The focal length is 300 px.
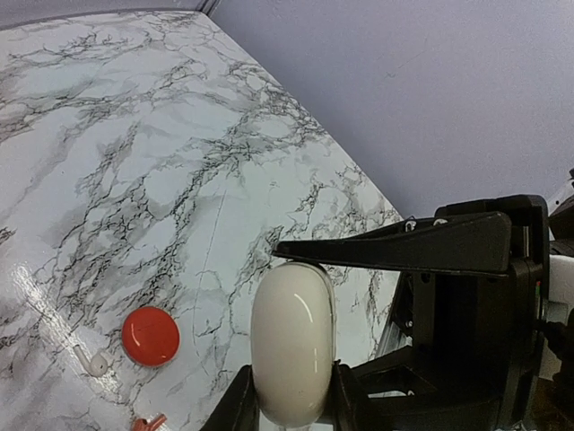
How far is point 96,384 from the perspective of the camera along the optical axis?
17.8 centimetres

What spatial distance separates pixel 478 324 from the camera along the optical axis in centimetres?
10.1

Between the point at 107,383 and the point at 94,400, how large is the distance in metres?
0.018

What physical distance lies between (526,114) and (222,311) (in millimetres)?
644

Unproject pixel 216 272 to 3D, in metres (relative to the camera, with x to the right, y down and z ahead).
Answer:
(-0.077, 0.051, 0.300)

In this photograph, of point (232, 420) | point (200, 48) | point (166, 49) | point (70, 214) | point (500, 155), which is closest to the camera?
point (232, 420)

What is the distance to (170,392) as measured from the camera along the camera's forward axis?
0.211 m

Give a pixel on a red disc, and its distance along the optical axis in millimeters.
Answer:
[150, 336], 210 millimeters

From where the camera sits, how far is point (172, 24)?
47.7 centimetres

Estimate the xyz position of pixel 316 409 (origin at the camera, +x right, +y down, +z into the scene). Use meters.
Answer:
(0.007, 0.054, 0.076)

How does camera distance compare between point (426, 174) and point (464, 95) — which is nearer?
point (464, 95)

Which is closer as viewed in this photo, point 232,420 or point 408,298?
point 232,420

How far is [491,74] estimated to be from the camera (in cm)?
45.8

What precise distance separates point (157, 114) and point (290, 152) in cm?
22.1

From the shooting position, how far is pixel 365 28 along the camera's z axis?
52.1 cm

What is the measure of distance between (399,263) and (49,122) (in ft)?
1.173

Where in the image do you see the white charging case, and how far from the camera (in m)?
[292,346], 0.075 m

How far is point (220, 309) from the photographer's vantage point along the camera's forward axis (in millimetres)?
282

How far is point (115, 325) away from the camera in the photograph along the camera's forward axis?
0.212 m
